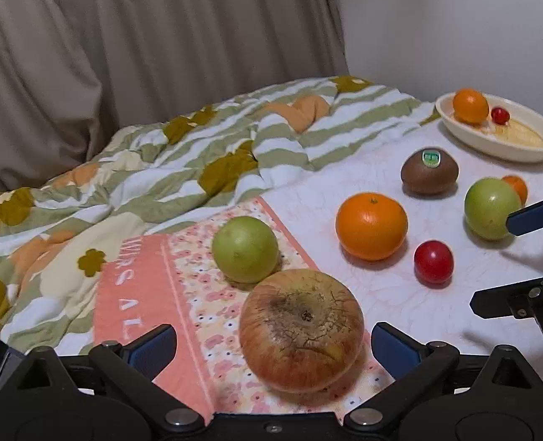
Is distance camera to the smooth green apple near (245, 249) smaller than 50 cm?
Yes
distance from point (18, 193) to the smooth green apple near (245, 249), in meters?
0.926 m
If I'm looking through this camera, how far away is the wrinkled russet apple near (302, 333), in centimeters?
14.3 cm
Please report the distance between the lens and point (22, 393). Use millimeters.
51 mm
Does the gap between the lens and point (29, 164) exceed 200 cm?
No
